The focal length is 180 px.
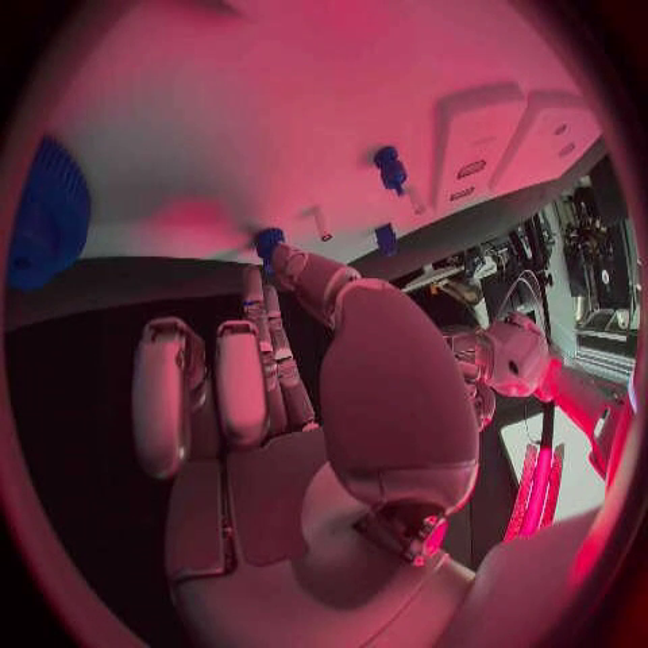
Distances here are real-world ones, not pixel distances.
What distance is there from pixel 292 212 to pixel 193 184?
6.3 cm

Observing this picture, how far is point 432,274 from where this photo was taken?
131.5 cm

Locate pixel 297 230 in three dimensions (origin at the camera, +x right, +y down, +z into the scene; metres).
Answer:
(-0.016, -0.058, 0.133)

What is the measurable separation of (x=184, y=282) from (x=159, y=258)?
5.3 cm

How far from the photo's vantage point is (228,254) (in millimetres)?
126

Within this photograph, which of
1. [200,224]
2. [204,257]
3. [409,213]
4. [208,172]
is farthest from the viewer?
[409,213]

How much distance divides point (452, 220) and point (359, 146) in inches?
8.40

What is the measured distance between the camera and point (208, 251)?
11.2cm

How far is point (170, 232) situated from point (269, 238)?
0.206 ft

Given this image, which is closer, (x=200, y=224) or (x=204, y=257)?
(x=200, y=224)

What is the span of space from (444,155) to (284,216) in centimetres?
10.6

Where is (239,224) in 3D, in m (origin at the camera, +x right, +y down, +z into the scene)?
(-0.049, -0.050, 0.101)

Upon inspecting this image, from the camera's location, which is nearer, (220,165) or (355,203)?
(220,165)

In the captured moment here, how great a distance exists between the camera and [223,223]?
0.094 meters

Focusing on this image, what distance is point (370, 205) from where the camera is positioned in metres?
0.129

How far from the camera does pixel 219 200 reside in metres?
0.076

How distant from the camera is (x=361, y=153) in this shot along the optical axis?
0.077m

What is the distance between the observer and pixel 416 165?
0.090 metres

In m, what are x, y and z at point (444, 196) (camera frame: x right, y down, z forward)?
(0.107, -0.087, 0.118)

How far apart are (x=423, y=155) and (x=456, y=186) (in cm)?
5.3

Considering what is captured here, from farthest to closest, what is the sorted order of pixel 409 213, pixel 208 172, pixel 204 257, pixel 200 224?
pixel 409 213, pixel 204 257, pixel 200 224, pixel 208 172

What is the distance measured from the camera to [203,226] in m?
0.087

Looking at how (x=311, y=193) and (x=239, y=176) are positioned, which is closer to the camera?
(x=239, y=176)
